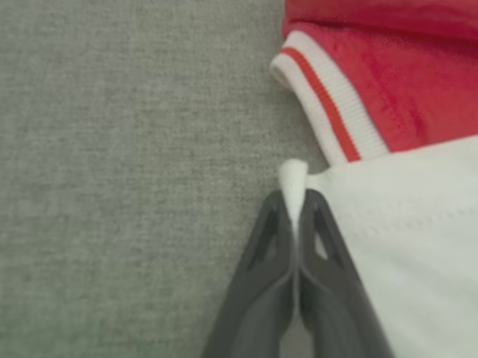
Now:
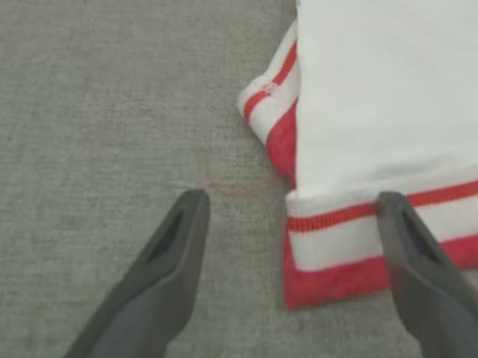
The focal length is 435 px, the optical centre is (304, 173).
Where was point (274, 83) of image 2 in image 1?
moved
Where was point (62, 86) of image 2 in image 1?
out of view
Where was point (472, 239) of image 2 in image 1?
out of view
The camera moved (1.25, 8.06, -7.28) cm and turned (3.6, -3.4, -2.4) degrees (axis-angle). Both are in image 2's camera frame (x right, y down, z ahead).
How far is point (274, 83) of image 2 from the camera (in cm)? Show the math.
In image 1: it moved, so can't triangulate
Estimated depth ≈ 13.7 cm
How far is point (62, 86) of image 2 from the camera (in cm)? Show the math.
In image 1: out of view, so can't triangulate
Estimated depth ≈ 14.3 cm
